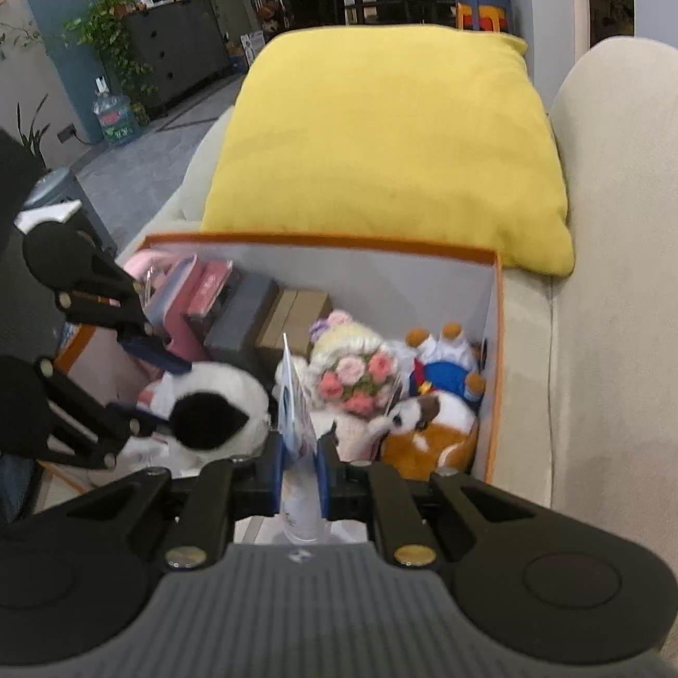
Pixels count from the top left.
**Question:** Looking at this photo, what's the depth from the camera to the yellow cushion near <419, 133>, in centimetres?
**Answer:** 33.5 cm

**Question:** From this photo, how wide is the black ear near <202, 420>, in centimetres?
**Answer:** 4.2 cm

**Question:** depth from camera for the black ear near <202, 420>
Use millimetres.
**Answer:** 237 mm

